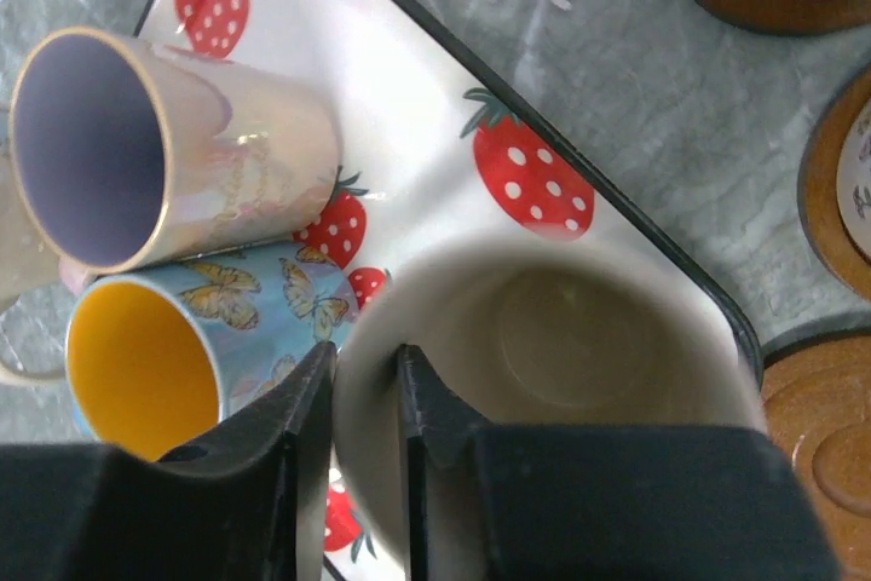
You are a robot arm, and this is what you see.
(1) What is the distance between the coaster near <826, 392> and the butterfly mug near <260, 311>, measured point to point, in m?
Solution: Around 0.223m.
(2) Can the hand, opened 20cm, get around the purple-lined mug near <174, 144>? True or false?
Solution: True.
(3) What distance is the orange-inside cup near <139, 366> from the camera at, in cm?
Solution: Around 23.5cm.
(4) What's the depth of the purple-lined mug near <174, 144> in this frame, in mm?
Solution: Around 171mm.
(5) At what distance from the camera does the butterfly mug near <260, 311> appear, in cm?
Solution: Around 21.1cm.
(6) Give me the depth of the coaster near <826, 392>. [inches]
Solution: Around 7.9in.
